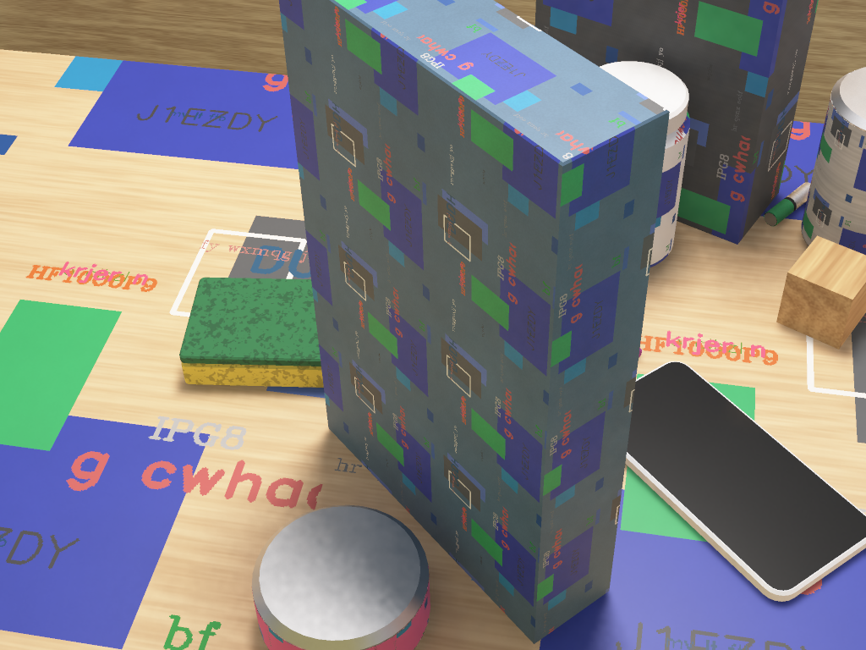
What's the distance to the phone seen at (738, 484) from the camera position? 69.0 cm.
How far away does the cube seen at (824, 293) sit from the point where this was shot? 75.3 cm.
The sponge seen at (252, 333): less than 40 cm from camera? Nope.
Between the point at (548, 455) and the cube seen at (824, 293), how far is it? 29.0 cm.
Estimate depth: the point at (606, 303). 49.8 cm.
